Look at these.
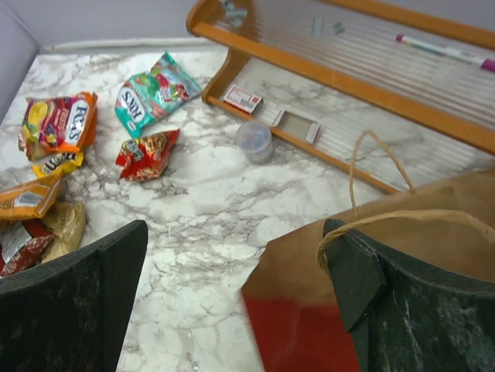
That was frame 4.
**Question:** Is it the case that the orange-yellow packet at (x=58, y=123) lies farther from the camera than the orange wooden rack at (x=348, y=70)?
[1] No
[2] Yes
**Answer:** [2]

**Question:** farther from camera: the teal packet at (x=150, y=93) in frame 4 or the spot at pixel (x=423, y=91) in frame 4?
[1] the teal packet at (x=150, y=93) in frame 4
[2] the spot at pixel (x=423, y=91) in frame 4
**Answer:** [1]

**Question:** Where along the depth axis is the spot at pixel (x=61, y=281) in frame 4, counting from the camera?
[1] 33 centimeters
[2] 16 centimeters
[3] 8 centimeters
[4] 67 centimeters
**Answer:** [3]

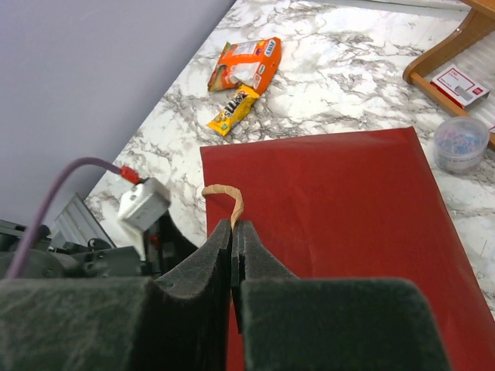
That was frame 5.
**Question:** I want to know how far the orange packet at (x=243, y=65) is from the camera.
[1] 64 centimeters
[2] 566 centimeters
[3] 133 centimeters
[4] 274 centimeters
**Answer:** [1]

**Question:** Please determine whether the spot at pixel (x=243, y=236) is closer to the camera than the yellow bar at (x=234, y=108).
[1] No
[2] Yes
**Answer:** [2]

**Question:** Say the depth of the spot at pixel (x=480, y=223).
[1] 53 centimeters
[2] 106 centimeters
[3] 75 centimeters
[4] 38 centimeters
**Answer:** [4]

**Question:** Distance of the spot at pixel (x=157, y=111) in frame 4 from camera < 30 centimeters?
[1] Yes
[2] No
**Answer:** [2]

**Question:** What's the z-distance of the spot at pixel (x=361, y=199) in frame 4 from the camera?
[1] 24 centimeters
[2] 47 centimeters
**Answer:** [2]

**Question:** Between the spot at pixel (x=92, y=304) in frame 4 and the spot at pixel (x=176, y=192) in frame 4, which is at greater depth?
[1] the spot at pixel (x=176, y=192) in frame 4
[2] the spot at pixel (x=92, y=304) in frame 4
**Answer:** [1]

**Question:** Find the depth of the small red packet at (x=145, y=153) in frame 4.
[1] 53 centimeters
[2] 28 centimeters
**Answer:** [1]

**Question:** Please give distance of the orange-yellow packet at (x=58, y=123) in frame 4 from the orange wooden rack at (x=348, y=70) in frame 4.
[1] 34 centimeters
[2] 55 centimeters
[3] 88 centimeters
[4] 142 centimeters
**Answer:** [2]

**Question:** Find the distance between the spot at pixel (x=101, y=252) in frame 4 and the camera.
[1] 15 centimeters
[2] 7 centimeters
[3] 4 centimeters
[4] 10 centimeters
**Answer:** [4]

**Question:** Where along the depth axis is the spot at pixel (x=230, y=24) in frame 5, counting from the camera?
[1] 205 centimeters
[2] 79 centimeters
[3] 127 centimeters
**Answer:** [2]

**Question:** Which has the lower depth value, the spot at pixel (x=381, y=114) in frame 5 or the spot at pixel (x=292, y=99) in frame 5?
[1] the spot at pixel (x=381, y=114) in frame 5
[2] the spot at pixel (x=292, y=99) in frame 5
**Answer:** [1]

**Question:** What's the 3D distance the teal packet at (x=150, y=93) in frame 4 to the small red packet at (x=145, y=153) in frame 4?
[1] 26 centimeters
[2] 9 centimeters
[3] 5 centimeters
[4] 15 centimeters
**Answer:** [4]

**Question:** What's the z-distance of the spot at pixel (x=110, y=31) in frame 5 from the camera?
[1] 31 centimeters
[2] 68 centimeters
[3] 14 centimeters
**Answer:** [2]

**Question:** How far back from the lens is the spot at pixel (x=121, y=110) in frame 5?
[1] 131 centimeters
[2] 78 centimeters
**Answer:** [2]

